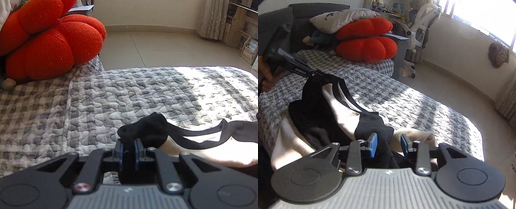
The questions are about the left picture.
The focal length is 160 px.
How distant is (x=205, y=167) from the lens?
0.074 metres

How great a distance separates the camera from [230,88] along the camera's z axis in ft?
1.163

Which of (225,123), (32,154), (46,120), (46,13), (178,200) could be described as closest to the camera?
(178,200)

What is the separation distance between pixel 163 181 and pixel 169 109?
9.41 inches

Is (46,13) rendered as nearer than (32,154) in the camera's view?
No

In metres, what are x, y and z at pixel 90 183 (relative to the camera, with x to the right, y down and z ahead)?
(-0.017, 0.035, 0.061)

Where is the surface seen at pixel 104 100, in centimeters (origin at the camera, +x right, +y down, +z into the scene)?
(-4.7, -0.8, 30.5)

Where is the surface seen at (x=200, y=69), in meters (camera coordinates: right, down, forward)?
(0.223, -0.112, 0.444)

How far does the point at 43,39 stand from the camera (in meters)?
0.334

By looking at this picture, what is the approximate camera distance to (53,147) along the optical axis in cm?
23.1

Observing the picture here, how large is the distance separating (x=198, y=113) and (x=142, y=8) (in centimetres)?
208.2

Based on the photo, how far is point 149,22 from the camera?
2009 mm

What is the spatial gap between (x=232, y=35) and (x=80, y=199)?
261.7cm

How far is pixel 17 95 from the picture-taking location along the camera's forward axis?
32.6 centimetres

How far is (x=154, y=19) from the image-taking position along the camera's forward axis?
77.96 inches

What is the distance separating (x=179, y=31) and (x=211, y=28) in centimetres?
50.6

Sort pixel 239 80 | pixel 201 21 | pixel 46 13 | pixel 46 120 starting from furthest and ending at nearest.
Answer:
pixel 201 21, pixel 239 80, pixel 46 13, pixel 46 120

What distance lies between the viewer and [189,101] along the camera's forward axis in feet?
1.004

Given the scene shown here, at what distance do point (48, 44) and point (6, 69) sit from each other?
16.7 cm

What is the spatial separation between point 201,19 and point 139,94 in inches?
88.13

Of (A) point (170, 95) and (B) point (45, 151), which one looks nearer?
(B) point (45, 151)

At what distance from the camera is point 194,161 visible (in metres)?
0.081
